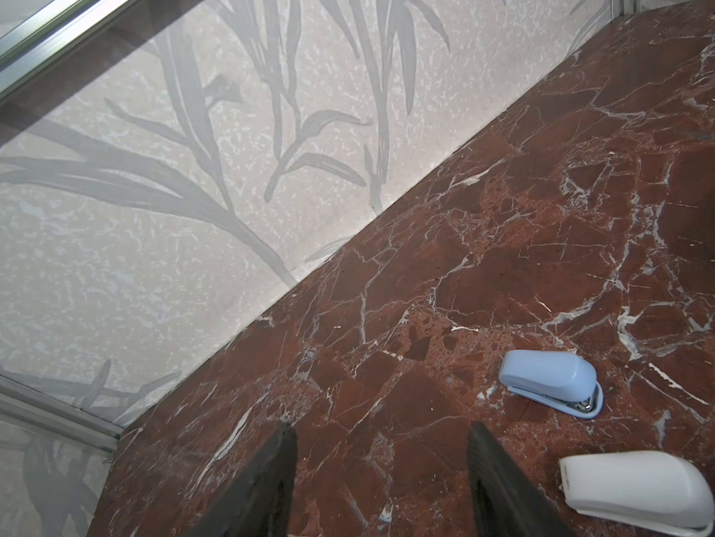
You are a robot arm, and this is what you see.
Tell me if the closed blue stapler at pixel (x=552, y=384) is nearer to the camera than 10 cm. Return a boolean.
false
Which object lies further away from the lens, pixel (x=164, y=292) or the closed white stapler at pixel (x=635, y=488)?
pixel (x=164, y=292)
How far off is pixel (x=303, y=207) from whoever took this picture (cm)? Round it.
approx. 52 cm
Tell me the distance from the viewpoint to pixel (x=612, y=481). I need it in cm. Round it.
approx. 14 cm
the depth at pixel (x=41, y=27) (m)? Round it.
approx. 0.33 m
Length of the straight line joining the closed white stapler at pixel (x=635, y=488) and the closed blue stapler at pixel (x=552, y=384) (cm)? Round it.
approx. 6 cm
